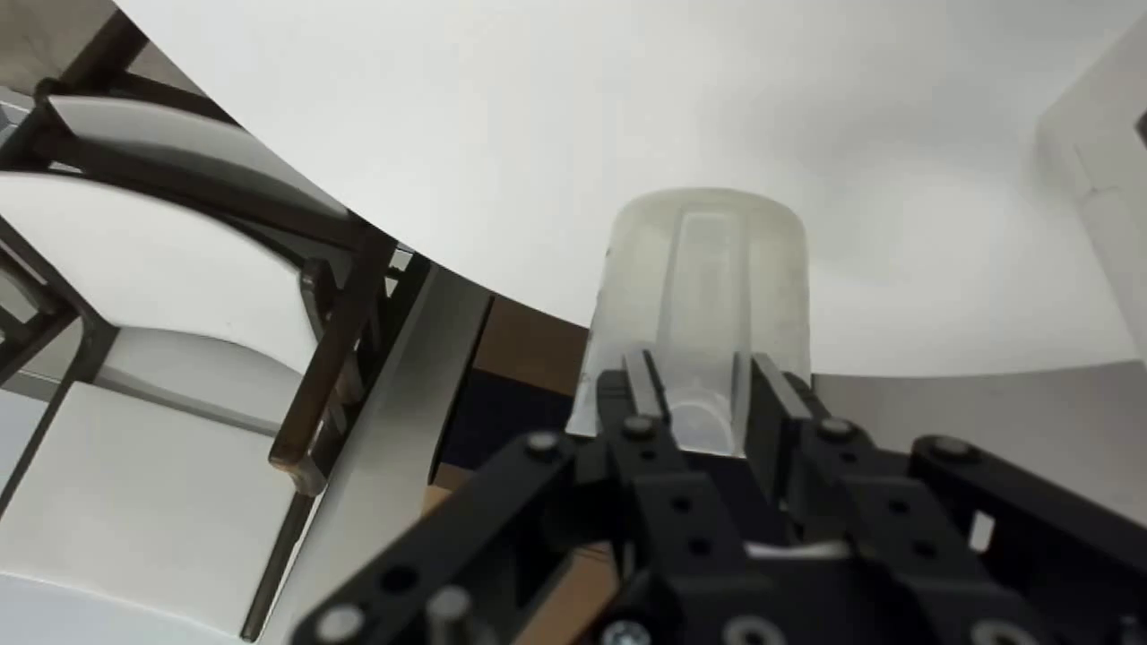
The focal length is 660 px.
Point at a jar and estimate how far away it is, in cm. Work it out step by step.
Position in the image: (708, 287)
Endpoints: (596, 303), (809, 335)
Apparent span = √((809 − 596)² + (335 − 303)²) = 215 px
Actual span ≈ 6.1 cm
Depth = focal length × actual span / apparent span = 660 × 6.1 / 215 = 18.7 cm
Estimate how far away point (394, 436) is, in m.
1.24
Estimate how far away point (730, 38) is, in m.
0.33
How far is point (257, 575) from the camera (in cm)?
109.3
